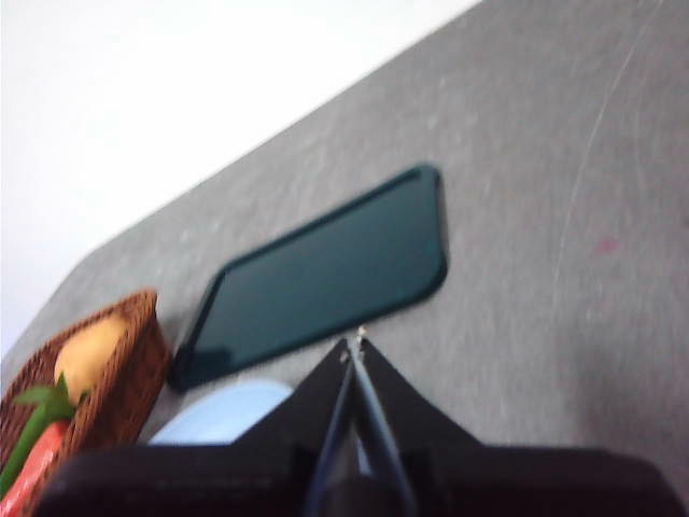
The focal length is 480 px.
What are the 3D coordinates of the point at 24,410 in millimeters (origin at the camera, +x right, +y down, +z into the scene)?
(-296, 139, 438)

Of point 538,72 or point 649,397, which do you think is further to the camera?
point 538,72

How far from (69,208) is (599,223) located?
39.96 inches

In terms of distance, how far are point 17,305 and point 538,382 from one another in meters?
1.25

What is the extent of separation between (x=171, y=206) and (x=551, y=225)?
77.3 cm

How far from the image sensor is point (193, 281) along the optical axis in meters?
0.58

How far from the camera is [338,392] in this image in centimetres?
9.8

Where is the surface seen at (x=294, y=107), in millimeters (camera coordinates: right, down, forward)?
(-96, -247, 800)

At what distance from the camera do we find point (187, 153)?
881 millimetres

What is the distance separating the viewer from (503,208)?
0.33 meters

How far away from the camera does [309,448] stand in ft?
0.24

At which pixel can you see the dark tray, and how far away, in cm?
(323, 268), 40.6 cm

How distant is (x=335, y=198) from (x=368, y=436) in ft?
1.34

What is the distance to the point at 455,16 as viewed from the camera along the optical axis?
0.67m

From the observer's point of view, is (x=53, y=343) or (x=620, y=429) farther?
(x=53, y=343)

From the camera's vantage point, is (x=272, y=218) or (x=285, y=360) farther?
(x=272, y=218)

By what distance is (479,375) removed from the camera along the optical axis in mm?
255

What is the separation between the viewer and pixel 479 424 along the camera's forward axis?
0.773 feet
